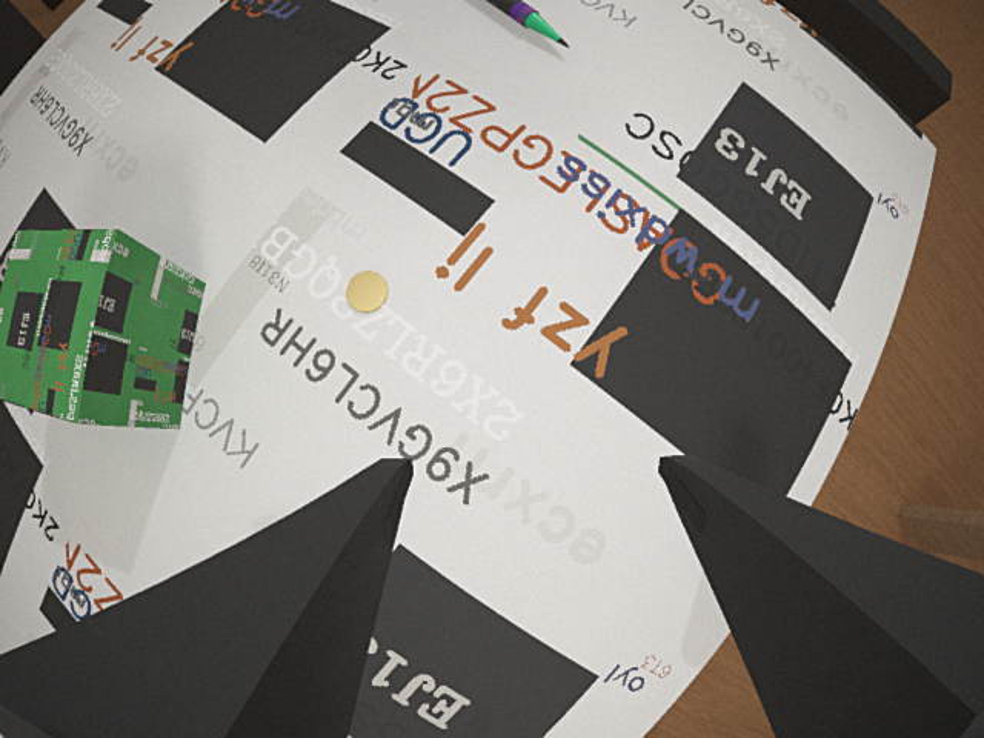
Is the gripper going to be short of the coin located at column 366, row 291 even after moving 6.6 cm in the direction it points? yes
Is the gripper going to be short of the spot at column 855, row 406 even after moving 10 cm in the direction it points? yes
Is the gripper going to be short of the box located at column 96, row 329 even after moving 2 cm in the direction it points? yes
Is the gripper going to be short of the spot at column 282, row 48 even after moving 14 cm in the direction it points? yes
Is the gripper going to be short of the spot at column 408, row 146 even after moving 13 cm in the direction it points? yes
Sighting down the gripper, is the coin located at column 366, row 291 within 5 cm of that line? no
